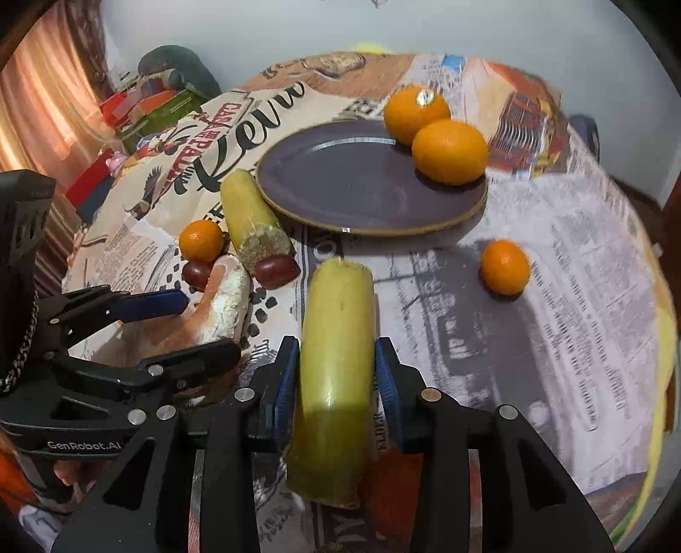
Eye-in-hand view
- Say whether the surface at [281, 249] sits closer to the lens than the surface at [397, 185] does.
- Yes
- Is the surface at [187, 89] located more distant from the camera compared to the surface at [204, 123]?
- Yes
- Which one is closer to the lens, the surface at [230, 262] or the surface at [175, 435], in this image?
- The surface at [175, 435]
